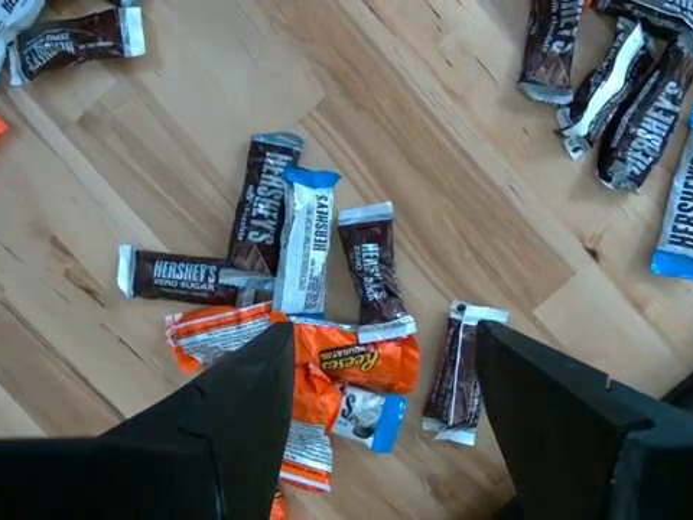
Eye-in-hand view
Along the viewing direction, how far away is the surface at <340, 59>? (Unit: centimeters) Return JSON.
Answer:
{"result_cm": 26}
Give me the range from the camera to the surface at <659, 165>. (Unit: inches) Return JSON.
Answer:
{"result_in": 10}
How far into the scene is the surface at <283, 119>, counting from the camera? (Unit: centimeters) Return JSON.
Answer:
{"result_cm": 27}
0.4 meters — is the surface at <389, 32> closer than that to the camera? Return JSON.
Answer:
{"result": true}
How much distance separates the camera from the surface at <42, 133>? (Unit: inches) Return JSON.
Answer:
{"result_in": 11}
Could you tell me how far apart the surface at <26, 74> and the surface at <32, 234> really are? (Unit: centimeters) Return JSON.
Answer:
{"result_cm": 9}
